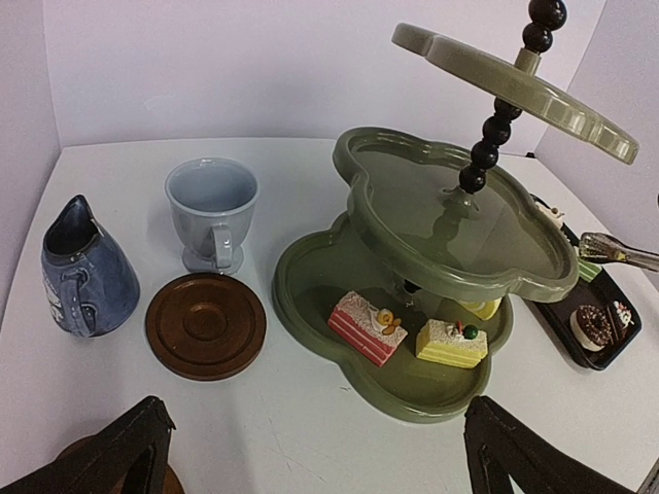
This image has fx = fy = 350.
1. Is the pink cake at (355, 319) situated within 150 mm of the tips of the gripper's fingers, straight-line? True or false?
False
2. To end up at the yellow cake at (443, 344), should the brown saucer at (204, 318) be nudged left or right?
right
